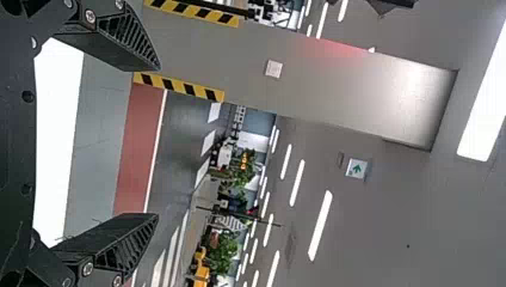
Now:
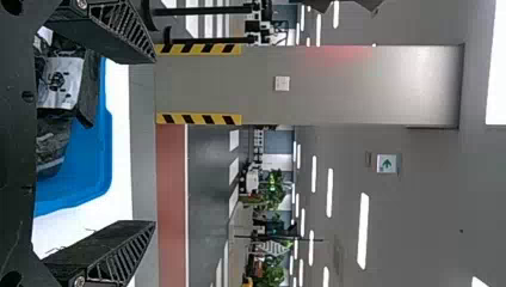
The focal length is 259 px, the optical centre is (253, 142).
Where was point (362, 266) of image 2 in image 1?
[311, 258]
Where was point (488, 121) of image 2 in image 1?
[459, 152]
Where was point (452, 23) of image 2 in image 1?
[453, 47]
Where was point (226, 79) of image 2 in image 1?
[216, 51]
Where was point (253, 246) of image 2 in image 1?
[213, 219]
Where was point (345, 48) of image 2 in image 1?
[345, 47]
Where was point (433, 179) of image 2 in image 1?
[396, 194]
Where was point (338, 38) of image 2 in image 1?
[339, 33]
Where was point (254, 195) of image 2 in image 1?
[224, 170]
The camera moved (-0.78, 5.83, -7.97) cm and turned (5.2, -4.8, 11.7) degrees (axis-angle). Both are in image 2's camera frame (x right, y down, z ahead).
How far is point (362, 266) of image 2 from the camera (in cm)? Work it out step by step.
Match in image 1: (311, 258)
Lens distortion: small
With the camera's turn undone = (311, 258) rotated by (-5.2, 4.8, -11.7) degrees = (364, 273)
Shift in y = 273 - 266 = 7 px, too small to triangulate
Depth by eye ≈ 432.2 cm
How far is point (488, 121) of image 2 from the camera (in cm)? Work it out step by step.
Match in image 1: (459, 152)
Lens distortion: small
With the camera's turn undone = (459, 152) rotated by (-5.2, 4.8, -11.7) degrees = (497, 130)
Shift in x = 497 - 488 = 9 px, too small to triangulate
Depth by eye ≈ 189.9 cm
